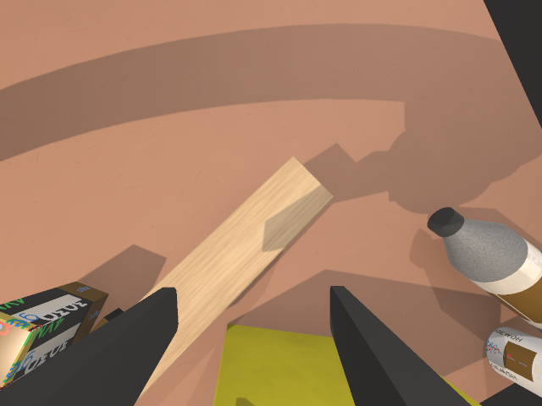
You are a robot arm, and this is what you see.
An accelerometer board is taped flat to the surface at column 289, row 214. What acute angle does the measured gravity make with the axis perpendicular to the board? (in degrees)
0
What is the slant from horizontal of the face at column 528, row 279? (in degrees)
23
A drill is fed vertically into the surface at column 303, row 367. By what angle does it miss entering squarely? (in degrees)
90
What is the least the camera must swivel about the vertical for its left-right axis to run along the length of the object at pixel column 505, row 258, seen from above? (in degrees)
36
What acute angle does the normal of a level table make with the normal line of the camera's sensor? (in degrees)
10
